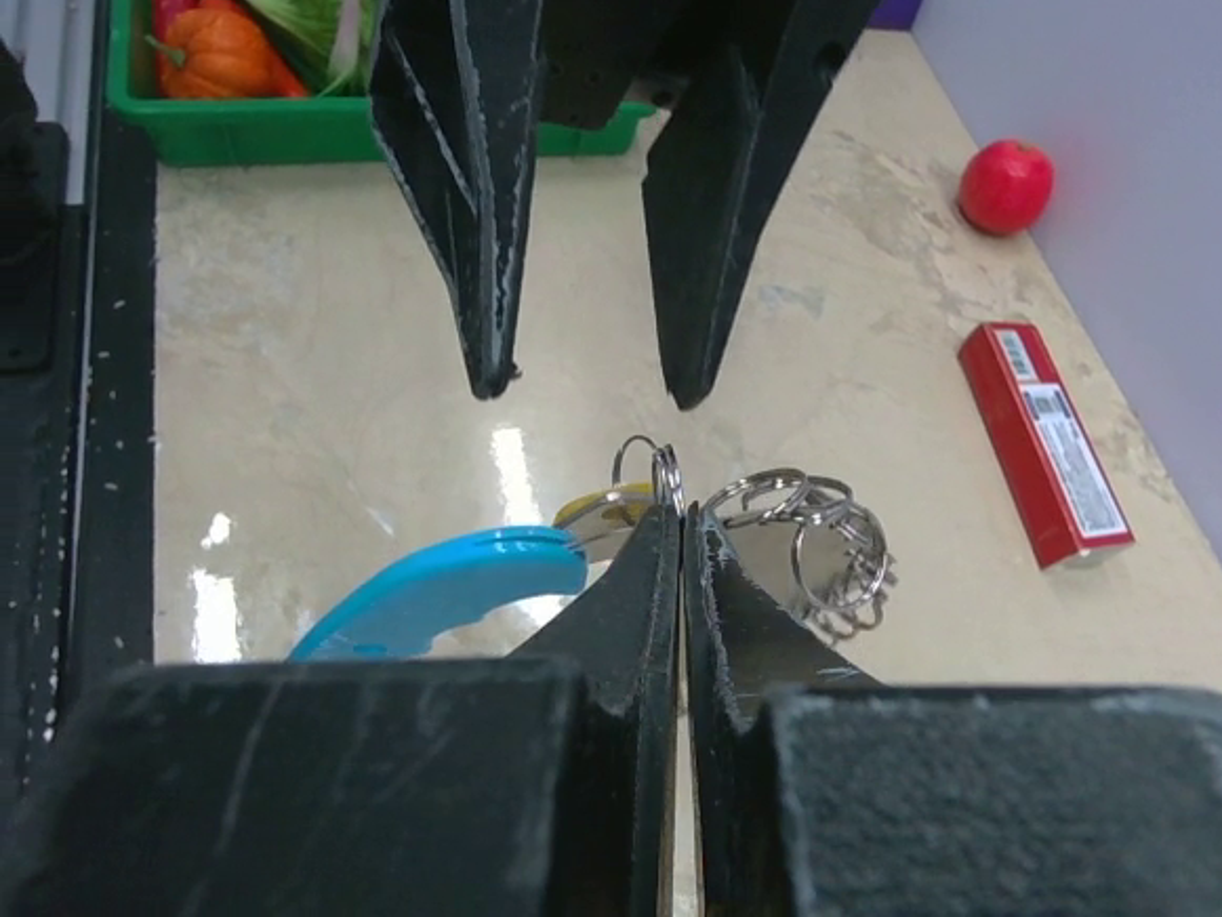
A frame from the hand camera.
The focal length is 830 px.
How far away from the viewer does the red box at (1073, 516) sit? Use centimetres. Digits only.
55.5
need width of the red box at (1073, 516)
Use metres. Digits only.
0.062
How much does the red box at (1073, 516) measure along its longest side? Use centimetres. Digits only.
18.9
